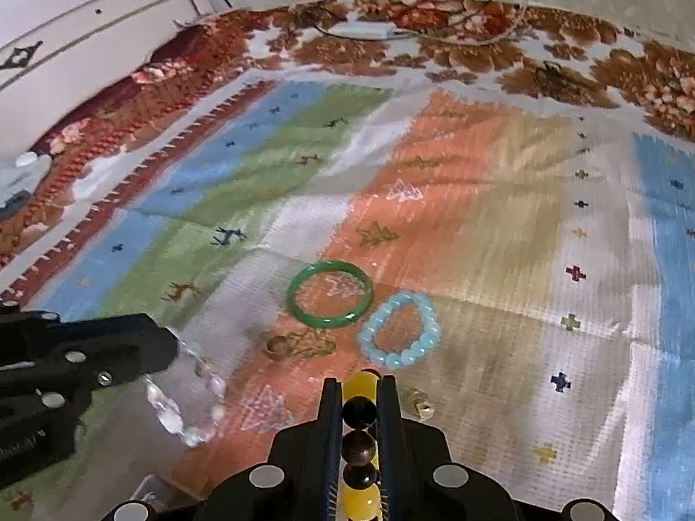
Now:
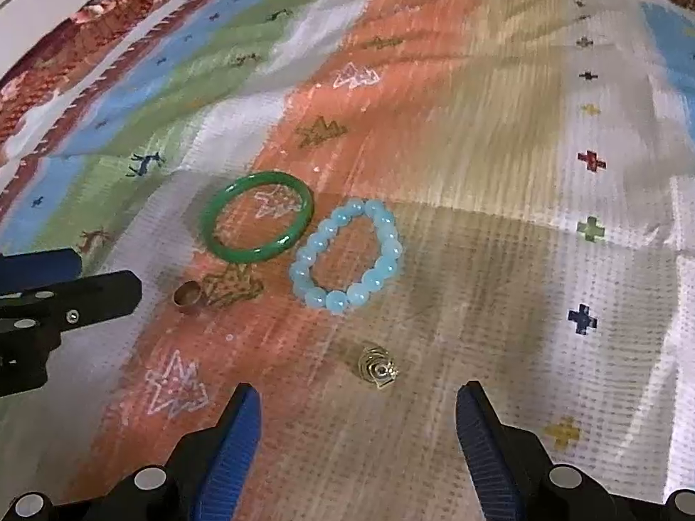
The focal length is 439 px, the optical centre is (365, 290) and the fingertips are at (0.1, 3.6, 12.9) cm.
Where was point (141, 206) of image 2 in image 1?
[229, 272]
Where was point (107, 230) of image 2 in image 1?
[196, 285]
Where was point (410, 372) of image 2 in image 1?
[443, 411]
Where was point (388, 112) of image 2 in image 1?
[428, 225]
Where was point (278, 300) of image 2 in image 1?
[348, 356]
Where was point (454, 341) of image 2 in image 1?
[473, 392]
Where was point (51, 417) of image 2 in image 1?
[147, 426]
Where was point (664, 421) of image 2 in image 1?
[615, 450]
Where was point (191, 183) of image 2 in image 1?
[271, 261]
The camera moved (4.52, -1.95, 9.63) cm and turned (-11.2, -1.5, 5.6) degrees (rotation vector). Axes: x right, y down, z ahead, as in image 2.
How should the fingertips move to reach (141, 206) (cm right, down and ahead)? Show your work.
In image 1: (229, 272)
Lens distortion: too large to triangulate
Depth ≈ 29.6 cm
Right of the camera ≈ -16.9 cm
Down from the camera ≈ -6.3 cm
Offset = (right, down, depth) − fingertips = (-16.9, -6.3, 29.6) − (0.1, 3.6, 12.9) = (-17.0, -9.9, 16.7) cm
Between the fingers? no
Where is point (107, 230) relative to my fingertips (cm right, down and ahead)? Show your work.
In image 1: (196, 285)
Lens distortion: too large to triangulate
Depth ≈ 29.0 cm
Right of the camera ≈ -19.7 cm
Down from the camera ≈ -4.6 cm
Offset = (right, down, depth) − fingertips = (-19.7, -4.6, 29.0) − (0.1, 3.6, 12.9) = (-19.8, -8.2, 16.1) cm
Between the fingers? no
